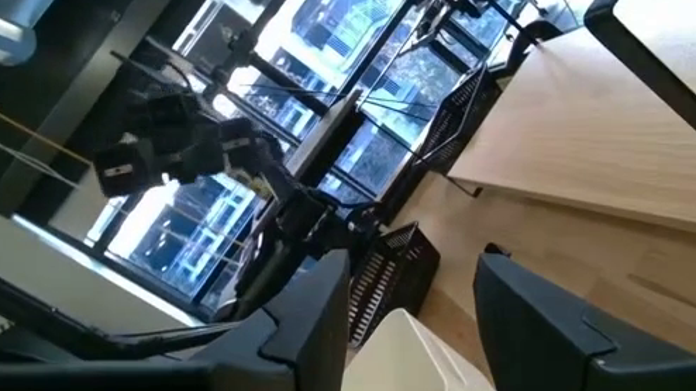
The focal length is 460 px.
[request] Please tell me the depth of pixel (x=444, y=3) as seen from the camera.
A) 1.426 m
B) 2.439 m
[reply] B
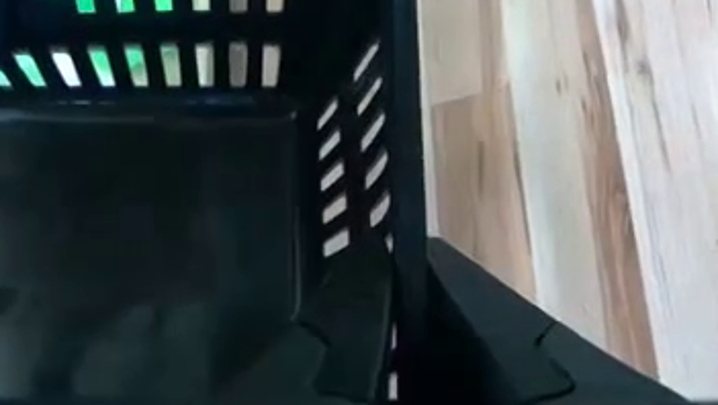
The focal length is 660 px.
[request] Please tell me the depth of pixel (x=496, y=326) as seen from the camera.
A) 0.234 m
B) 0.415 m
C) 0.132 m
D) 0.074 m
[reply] D
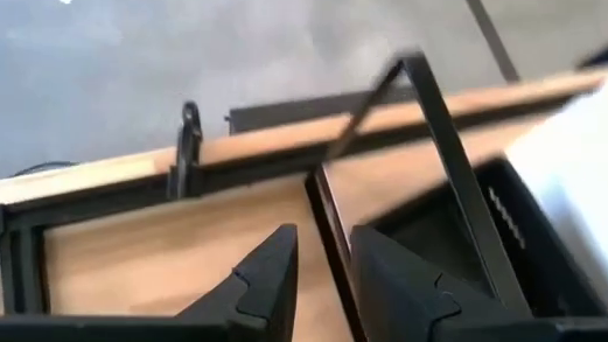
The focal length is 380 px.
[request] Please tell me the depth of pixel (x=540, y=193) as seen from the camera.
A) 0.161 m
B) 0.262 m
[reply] B
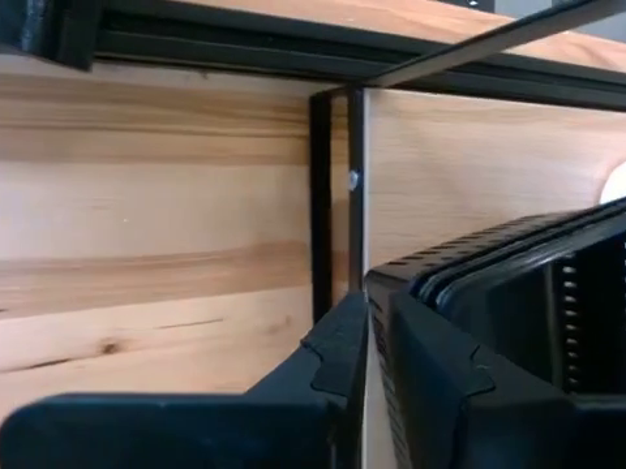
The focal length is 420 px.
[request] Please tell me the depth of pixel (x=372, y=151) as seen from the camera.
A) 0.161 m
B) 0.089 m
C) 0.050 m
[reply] A
